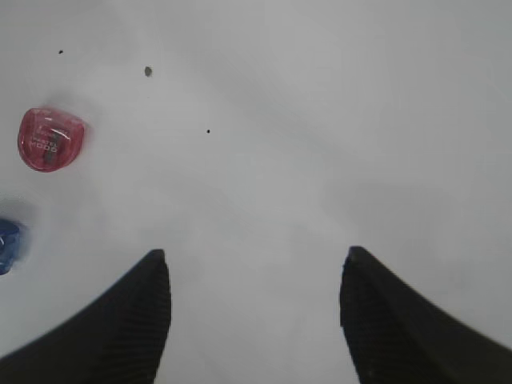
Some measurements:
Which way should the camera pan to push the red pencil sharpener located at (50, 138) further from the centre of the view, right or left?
right
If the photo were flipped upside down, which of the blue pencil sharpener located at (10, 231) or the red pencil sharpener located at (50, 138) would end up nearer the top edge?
the blue pencil sharpener
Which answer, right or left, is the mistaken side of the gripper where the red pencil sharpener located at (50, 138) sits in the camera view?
right
